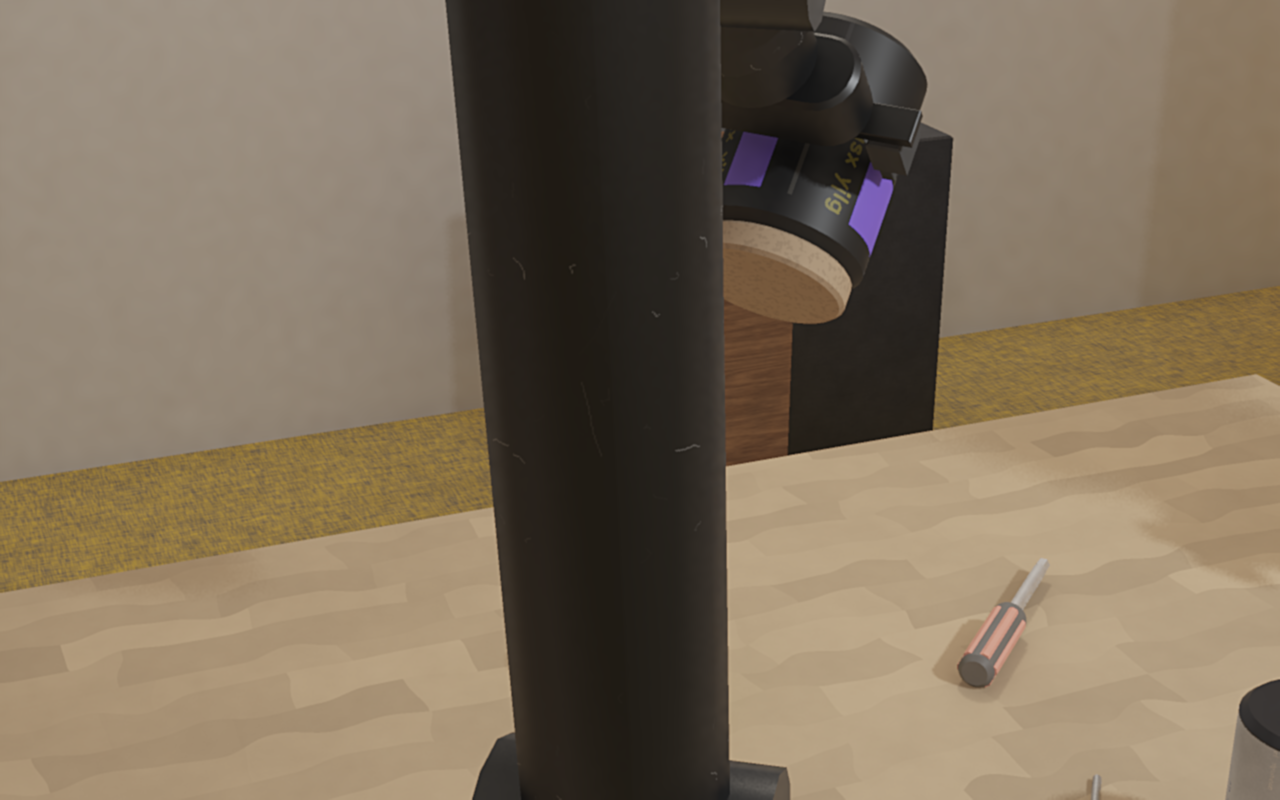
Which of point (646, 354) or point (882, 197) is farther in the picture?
point (882, 197)

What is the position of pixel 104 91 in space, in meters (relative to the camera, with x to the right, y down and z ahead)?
(-0.938, -0.540, 3.347)

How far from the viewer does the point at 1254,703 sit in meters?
0.909

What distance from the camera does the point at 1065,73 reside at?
4129 mm

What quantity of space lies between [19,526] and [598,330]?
10.047ft

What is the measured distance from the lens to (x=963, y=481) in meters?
1.400

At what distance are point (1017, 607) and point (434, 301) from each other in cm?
265.6

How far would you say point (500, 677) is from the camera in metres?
1.140

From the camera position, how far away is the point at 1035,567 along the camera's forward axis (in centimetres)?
124.1

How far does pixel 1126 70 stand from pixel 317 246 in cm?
182.7

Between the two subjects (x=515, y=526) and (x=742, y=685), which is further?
(x=742, y=685)

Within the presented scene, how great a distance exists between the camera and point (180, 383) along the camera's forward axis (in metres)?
3.593

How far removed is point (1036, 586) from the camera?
1224 millimetres

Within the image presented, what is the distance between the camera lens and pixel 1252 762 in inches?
35.25

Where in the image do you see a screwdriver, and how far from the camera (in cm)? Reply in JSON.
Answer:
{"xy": [999, 634], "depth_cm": 114.5}

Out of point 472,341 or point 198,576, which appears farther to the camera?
point 472,341

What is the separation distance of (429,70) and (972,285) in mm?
1361

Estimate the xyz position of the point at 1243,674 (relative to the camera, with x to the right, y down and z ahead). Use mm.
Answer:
(363, 165, 1148)
